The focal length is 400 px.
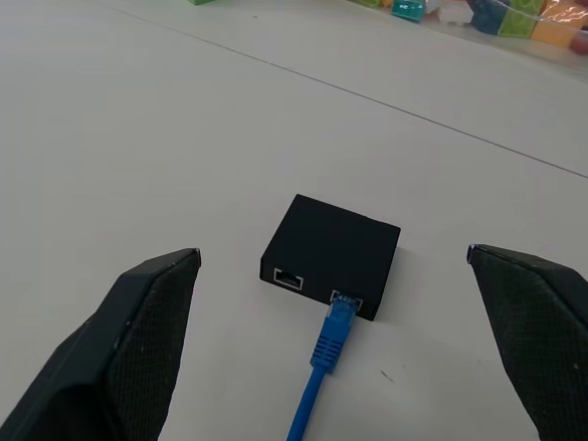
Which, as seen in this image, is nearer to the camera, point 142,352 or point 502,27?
point 142,352

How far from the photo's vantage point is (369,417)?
136 millimetres

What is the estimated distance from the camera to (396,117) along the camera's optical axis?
26.8 centimetres

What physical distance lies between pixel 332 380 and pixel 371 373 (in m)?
0.015

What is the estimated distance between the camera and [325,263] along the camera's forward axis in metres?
0.160

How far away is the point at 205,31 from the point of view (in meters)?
0.329

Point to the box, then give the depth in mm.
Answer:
[333,253], 163 mm

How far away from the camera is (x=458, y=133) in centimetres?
26.4

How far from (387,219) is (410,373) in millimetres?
78

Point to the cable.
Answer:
(317,384)

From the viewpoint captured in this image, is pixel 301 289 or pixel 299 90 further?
pixel 299 90

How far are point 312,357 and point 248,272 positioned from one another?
49mm

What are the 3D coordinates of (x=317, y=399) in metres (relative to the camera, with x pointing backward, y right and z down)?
(-0.139, 0.008, 0.063)

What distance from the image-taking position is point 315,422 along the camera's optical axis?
13.3 cm

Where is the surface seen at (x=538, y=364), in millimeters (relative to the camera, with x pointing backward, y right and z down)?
(-72, 45, 27)

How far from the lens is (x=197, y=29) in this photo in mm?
331

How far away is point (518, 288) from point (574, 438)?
1.08 inches

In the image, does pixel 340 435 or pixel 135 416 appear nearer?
pixel 135 416

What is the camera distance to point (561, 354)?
66 millimetres
